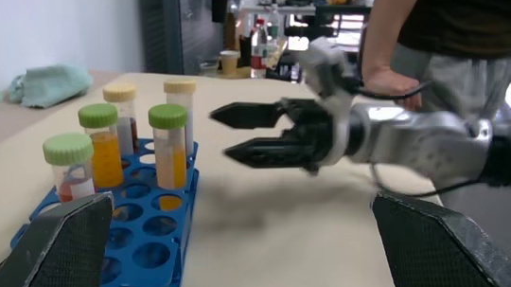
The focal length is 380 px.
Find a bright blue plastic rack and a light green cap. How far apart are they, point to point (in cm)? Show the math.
Bright blue plastic rack: pixel (146, 249), depth ≈ 27.7 cm
Light green cap: pixel (66, 150), depth ≈ 25.8 cm
Gap in the image plane ≈ 8.9 cm
Depth gap = 27.7 − 25.8 = 1.9 cm
Total distance = √(gap in the image plane² + depth gap²) = √(8.9² + 1.9²) = 9.1 cm
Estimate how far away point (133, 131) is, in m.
0.41
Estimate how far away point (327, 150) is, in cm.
35.6
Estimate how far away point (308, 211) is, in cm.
39.4
